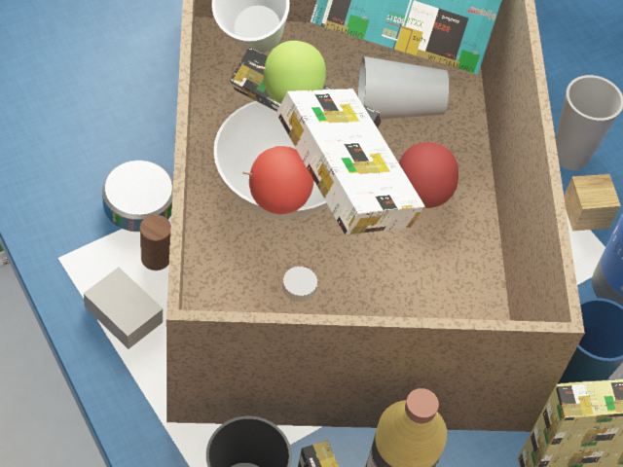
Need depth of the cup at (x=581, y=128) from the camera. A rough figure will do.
around 1.6 m
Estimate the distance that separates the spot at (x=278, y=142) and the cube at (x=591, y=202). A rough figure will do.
around 0.4 m
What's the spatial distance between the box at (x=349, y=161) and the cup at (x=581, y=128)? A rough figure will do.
around 0.3 m
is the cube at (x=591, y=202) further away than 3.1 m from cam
no
